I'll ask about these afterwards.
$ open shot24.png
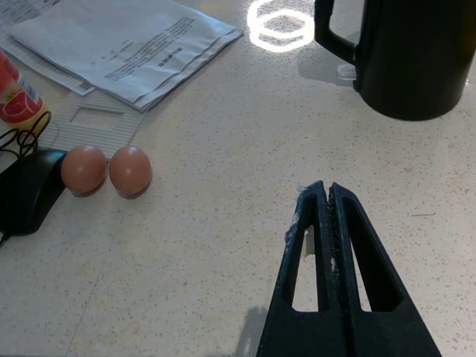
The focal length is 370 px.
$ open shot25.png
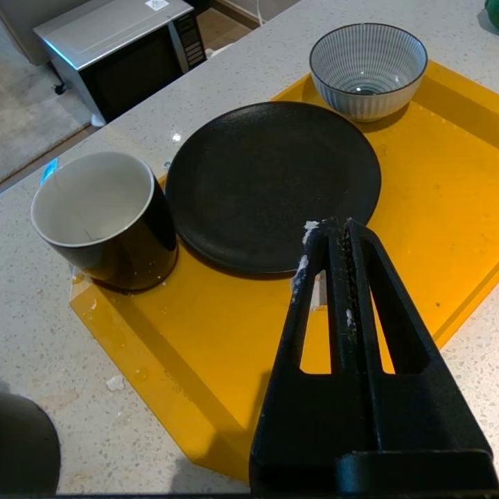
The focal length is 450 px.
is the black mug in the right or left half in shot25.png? left
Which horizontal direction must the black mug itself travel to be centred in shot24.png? left
